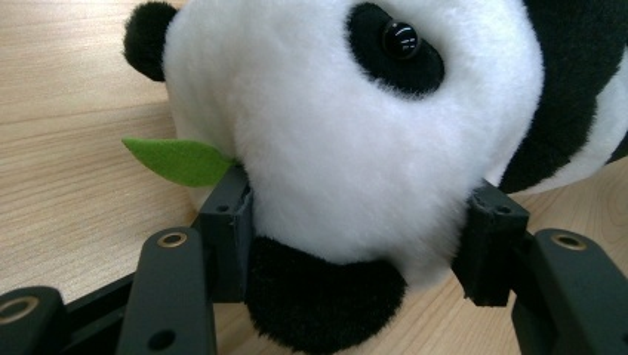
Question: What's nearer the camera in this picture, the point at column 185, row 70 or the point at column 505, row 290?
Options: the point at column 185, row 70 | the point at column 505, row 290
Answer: the point at column 505, row 290

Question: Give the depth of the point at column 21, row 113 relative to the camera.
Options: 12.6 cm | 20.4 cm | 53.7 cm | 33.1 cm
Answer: 12.6 cm

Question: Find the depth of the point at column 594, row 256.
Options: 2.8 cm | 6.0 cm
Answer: 6.0 cm

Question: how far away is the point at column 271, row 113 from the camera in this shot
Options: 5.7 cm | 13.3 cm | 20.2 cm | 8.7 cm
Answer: 8.7 cm

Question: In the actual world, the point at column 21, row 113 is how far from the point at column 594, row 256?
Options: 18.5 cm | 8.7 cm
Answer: 18.5 cm

